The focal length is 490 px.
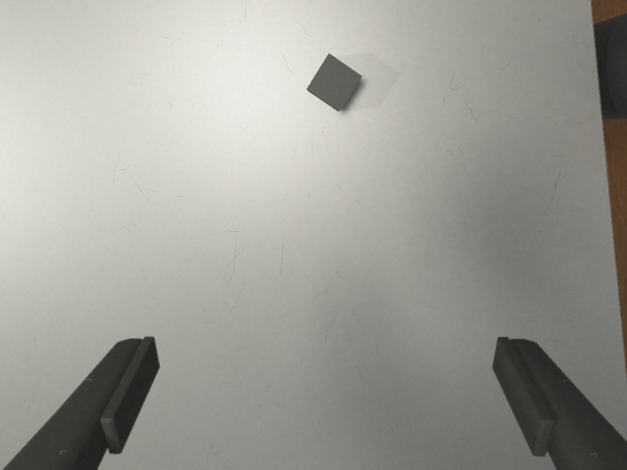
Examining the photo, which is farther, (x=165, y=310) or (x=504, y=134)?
(x=165, y=310)

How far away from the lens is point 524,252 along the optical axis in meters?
0.416

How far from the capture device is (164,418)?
1.481 ft

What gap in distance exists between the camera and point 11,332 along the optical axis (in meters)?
0.431

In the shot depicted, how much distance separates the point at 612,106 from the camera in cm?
41.0

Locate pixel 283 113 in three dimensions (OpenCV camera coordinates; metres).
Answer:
(-0.024, -0.097, 0.388)

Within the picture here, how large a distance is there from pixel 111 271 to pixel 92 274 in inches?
0.64

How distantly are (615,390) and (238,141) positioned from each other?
405 mm

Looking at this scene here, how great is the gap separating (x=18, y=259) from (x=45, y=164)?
0.285 ft

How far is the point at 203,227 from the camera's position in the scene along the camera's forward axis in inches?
16.13

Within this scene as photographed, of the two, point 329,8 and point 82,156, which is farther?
point 82,156

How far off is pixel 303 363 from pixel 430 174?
200 millimetres

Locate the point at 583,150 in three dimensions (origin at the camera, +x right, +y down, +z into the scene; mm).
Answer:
(219, -69, 397)

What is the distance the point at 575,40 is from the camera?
1.237 feet

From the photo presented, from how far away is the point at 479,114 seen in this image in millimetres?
390

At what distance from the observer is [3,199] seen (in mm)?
403

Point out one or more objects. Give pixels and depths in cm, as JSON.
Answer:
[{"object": "block", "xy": [334, 82], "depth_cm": 35.5}]

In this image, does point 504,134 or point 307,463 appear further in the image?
point 307,463
